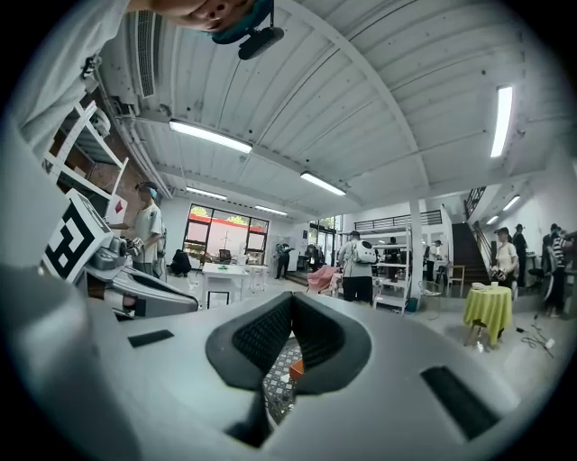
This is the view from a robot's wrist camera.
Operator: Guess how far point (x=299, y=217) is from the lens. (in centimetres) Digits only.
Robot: 524.6
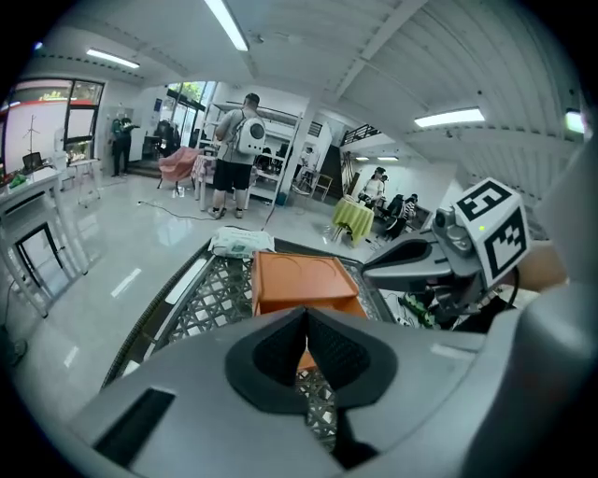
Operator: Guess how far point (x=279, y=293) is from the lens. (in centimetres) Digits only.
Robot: 26.0
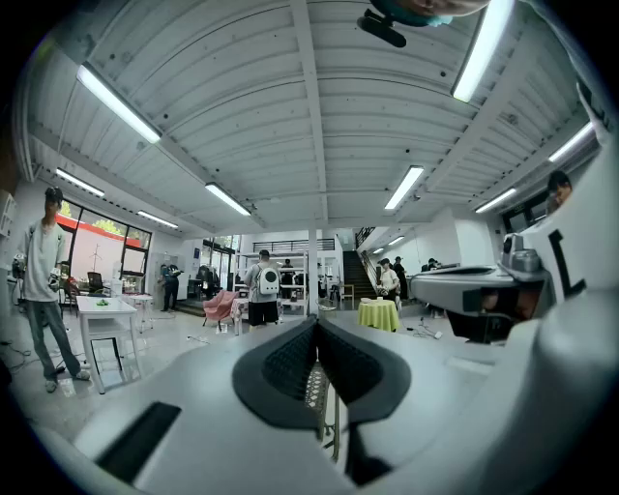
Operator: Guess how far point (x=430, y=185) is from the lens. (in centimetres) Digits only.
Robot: 210.7
